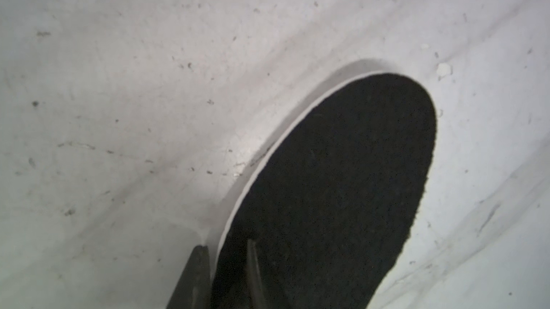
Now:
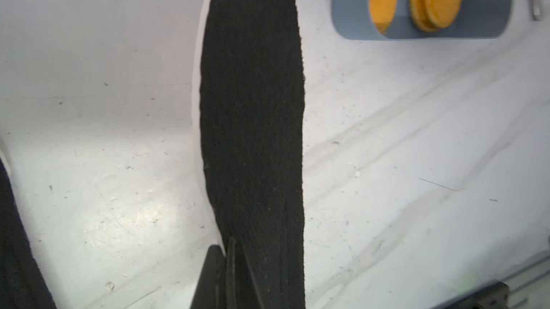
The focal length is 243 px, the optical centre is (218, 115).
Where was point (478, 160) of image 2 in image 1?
out of view
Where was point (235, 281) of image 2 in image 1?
on the gripper
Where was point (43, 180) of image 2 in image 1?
out of view
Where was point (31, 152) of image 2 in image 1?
out of view
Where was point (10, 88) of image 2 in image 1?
out of view
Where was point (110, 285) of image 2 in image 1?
out of view
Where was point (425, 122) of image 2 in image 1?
out of view
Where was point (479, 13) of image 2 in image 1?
out of view
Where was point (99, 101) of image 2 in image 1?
out of view
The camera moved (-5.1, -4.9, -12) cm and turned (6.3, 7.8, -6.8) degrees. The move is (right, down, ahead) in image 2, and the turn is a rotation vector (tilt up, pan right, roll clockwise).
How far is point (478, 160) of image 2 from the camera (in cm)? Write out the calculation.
In image 1: out of view, so can't triangulate
Depth ≈ 31.4 cm
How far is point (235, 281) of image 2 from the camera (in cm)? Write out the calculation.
In image 1: it moves with the camera, so can't triangulate
Depth ≈ 7.2 cm
